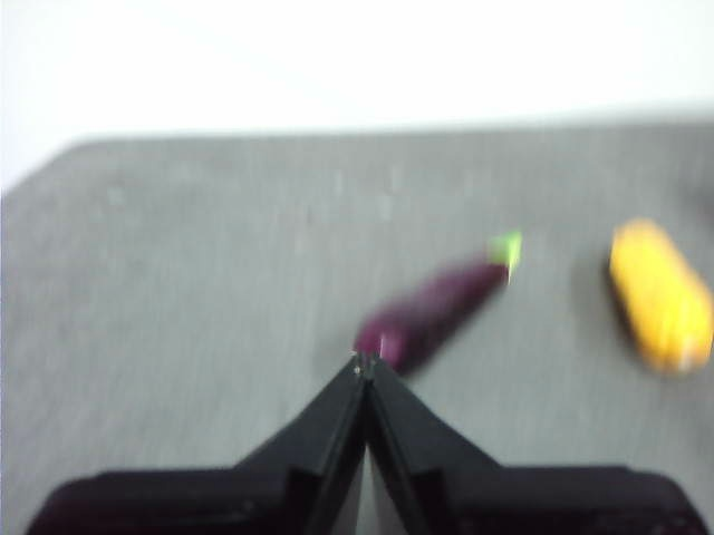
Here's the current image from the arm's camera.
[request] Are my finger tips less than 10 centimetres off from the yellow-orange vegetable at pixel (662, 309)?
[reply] No.
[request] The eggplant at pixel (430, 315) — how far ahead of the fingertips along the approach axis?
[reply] 16.9 centimetres.
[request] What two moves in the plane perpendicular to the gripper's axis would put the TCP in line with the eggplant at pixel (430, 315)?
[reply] 4.0 centimetres right; 6.6 centimetres down.
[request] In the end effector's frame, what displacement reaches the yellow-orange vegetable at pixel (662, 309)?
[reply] 18.4 centimetres right; 6.3 centimetres down; 17.3 centimetres forward.
